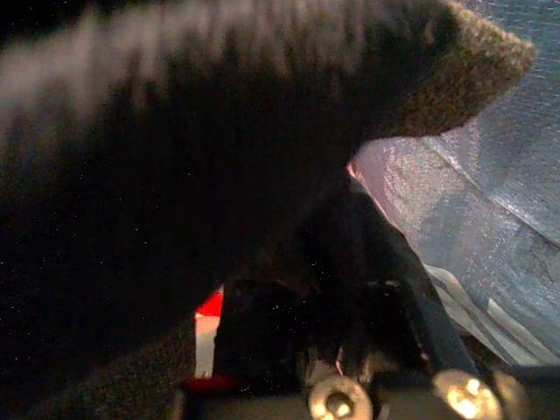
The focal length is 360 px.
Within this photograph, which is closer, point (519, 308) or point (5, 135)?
point (5, 135)

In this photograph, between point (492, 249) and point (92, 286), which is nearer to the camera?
point (92, 286)

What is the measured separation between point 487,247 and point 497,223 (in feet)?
0.074

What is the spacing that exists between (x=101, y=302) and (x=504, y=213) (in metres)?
0.230

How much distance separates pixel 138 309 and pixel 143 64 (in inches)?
1.42

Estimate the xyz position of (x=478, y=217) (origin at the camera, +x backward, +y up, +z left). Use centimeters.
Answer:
(-23.5, -0.8, -13.2)

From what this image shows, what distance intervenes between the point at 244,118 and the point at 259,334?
0.044 m

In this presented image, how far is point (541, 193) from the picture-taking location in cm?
18.1

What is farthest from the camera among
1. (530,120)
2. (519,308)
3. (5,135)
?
(519,308)

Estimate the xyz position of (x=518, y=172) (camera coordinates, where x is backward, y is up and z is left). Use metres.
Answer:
(-0.187, 0.017, -0.126)

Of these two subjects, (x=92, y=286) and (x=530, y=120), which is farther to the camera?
(x=530, y=120)

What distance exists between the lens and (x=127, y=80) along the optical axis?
4.3 cm

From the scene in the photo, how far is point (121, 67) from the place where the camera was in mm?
42

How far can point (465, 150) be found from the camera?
0.713 ft

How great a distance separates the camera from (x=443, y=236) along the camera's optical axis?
0.883ft

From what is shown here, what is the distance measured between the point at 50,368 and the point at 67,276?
1.5cm

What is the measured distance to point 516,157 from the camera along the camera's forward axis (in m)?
0.182

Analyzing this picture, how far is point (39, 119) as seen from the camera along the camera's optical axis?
38 mm

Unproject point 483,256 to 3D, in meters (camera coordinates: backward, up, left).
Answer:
(-0.245, -0.035, -0.141)

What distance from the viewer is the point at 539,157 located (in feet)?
0.554

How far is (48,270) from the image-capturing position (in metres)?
0.040

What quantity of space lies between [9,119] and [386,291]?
59 millimetres

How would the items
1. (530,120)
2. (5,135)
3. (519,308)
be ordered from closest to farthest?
(5,135) → (530,120) → (519,308)
